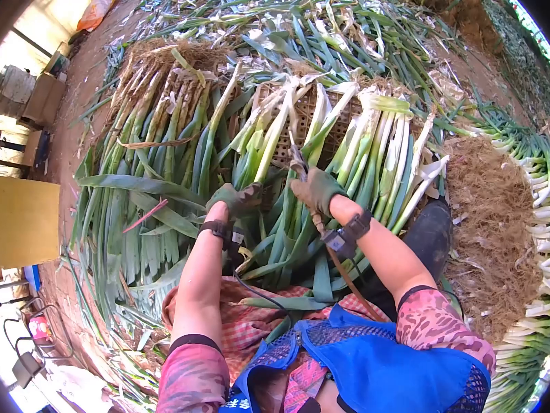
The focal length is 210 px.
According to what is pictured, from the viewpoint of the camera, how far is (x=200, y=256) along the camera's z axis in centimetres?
35.2

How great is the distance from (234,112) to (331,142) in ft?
1.005

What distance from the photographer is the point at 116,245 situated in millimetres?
446

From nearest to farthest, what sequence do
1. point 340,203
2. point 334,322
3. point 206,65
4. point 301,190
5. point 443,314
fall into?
point 443,314, point 334,322, point 340,203, point 301,190, point 206,65

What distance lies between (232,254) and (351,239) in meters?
0.246

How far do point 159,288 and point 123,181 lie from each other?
1.081 feet

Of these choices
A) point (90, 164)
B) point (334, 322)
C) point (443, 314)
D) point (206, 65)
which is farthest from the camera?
point (206, 65)

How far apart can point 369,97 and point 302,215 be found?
0.405m

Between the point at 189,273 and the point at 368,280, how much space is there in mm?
360

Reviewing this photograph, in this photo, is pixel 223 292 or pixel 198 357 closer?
pixel 198 357

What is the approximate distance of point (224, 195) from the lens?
469 mm

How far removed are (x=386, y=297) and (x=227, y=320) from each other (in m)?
0.350

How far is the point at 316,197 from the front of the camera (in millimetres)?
385

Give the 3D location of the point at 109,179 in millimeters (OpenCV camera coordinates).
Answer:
(-441, -76, 435)

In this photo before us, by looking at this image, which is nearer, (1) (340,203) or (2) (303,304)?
(1) (340,203)

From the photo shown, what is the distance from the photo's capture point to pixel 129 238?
47.8 centimetres

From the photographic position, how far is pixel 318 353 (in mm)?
209

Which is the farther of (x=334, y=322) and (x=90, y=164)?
(x=90, y=164)

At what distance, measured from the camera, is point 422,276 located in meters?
0.285

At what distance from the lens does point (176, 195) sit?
507 millimetres

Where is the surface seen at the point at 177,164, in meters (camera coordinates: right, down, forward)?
(-0.272, -0.118, 0.541)

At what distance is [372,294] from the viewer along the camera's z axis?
405 mm

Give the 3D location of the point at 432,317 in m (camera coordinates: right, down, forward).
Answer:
(0.202, 0.141, 0.187)
